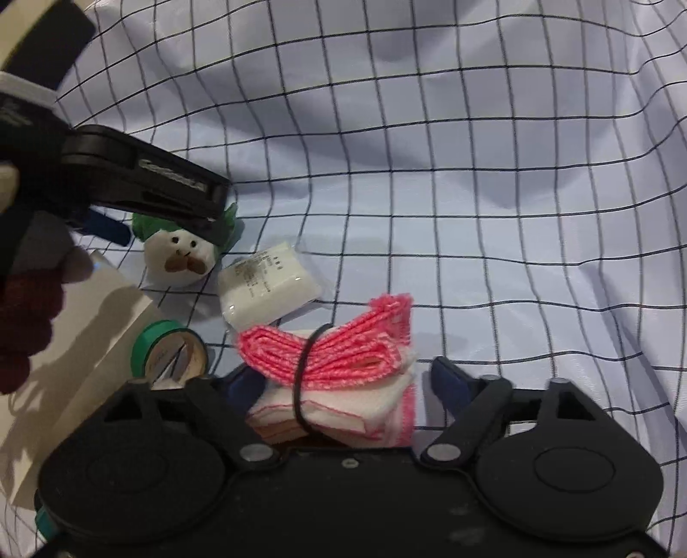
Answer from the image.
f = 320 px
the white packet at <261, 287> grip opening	0.056 meters
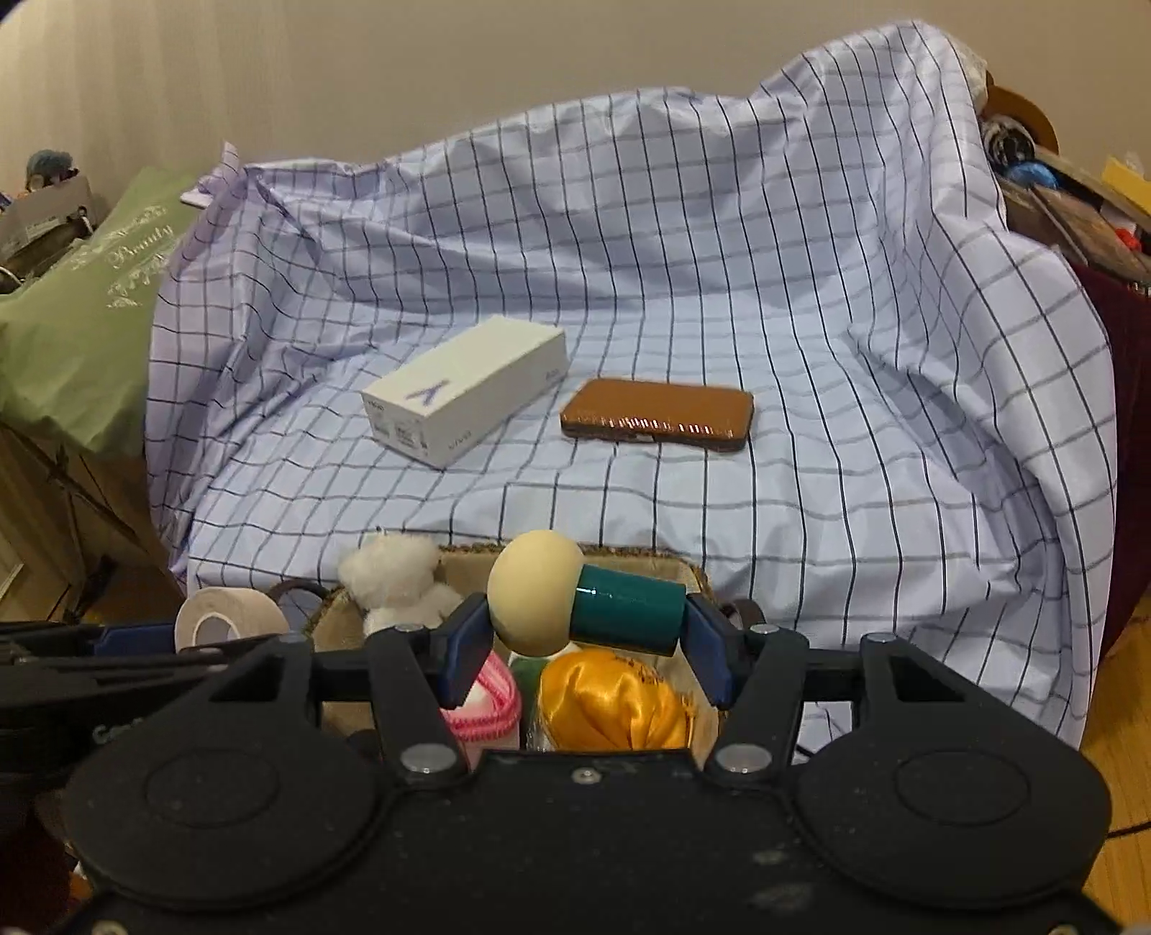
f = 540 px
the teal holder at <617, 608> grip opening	0.018 meters
